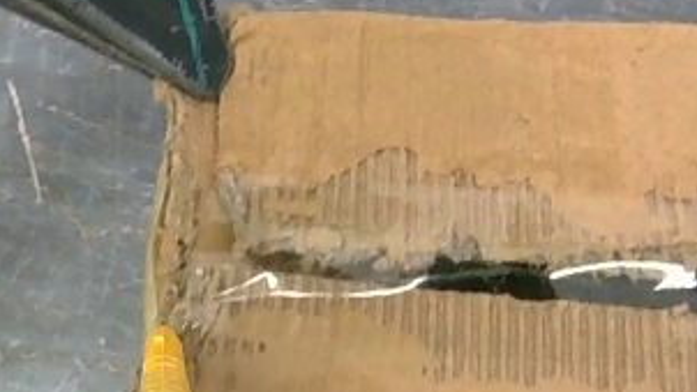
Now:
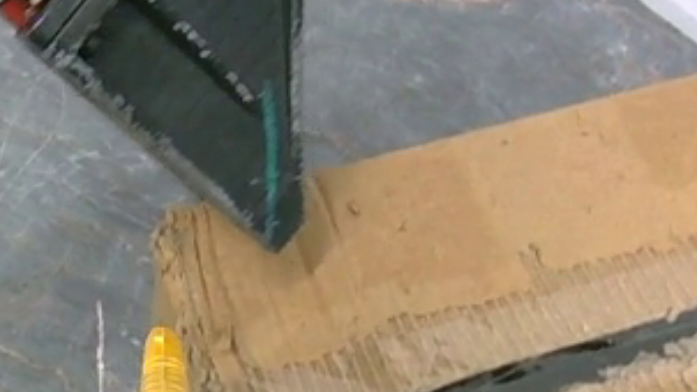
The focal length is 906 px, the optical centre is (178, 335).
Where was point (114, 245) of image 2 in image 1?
[11, 26]
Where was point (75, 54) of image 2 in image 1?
moved
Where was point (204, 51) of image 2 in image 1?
moved
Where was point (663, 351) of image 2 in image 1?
moved
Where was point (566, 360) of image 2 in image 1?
moved
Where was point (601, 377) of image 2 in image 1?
moved
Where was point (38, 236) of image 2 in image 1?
out of view
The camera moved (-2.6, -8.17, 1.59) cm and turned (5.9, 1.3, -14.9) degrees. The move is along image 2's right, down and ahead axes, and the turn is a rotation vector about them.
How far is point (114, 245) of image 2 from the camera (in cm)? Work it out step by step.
In image 1: (11, 26)
Lens distortion: small
Corrected for the turn = (11, 26) rotated by (-5.9, -1.3, 14.9) degrees = (66, 91)
Disparity in y = 91 - 245 = -154 px
Pixels from centre = 91 - 335 = -244 px
Depth = (focal length · move down - pixels from centre · move ahead) / disparity = (906 · (-8.17) - (-244) · 1.59) / (-154) = (-7402.02 - (-387.96)) / (-154) = -7014.06 / (-154) = 45.5 cm
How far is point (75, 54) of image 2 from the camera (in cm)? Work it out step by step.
In image 1: it moved, so can't triangulate
Depth by eye ≈ 19.8 cm
